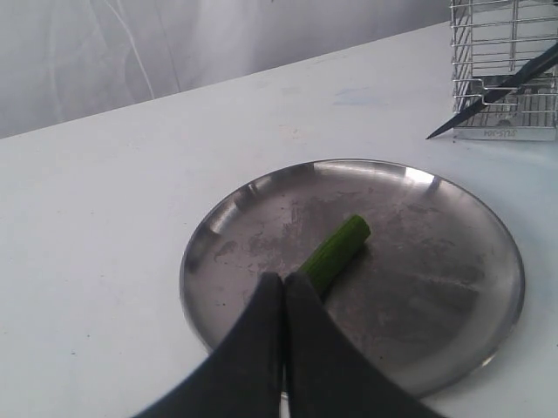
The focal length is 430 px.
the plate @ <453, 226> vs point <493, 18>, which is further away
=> point <493, 18>
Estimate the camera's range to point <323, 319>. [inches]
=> 3.5 inches
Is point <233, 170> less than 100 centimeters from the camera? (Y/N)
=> Y
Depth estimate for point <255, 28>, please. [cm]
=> 74.2 centimeters
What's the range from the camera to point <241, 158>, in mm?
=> 499 millimeters
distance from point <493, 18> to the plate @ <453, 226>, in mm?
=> 621 millimeters
